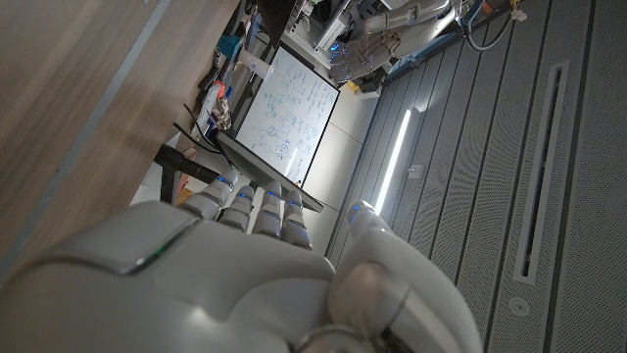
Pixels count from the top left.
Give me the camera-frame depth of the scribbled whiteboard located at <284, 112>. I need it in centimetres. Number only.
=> 222.1
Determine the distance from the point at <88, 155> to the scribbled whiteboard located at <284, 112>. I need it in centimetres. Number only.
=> 206.6
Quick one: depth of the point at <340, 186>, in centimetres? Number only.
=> 280.3
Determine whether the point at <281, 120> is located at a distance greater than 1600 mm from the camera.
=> yep
